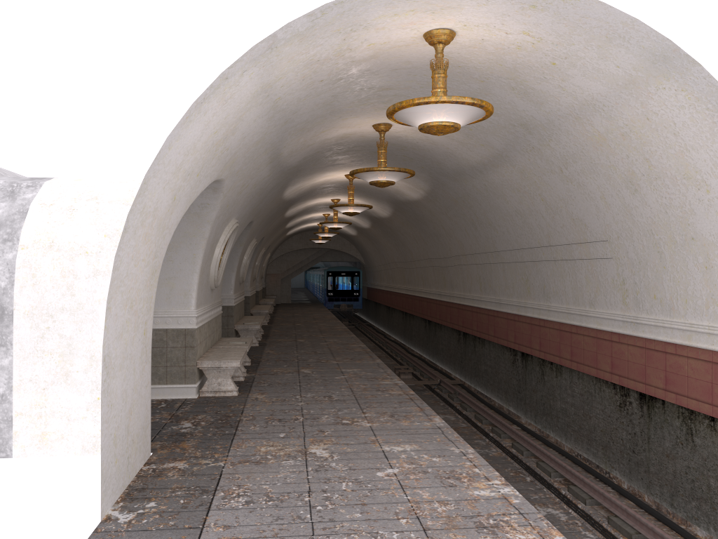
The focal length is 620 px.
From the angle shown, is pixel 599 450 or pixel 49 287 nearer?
pixel 49 287

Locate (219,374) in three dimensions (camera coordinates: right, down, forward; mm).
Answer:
(-1997, 1496, 8875)

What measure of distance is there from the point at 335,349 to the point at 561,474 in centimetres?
685

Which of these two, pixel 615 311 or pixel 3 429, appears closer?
pixel 3 429

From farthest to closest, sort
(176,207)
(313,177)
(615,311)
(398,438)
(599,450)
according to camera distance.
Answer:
(313,177) > (599,450) > (615,311) > (398,438) > (176,207)

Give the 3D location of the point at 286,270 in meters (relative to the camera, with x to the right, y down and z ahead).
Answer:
(-4.07, 0.06, 34.89)

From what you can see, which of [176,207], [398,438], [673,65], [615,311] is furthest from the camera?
[615,311]

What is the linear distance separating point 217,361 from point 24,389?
3.13m

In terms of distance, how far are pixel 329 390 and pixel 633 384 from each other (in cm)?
417

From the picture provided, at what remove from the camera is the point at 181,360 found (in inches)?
342

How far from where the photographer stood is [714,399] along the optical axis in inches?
248

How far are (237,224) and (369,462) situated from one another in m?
5.59

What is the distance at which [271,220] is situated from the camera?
17.1 meters

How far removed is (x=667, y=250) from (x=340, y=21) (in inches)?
172

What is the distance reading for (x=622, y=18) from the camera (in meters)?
4.92

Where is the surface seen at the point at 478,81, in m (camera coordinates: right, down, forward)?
(1.36, -2.14, 7.09)

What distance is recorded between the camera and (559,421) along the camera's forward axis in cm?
1013

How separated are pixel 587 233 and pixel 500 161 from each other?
5.76 feet

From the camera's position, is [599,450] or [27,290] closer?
[27,290]

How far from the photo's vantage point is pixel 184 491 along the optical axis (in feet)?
16.4

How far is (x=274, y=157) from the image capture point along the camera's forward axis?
29.8ft

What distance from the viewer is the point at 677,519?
22.8ft

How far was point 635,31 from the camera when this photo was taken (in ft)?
16.4
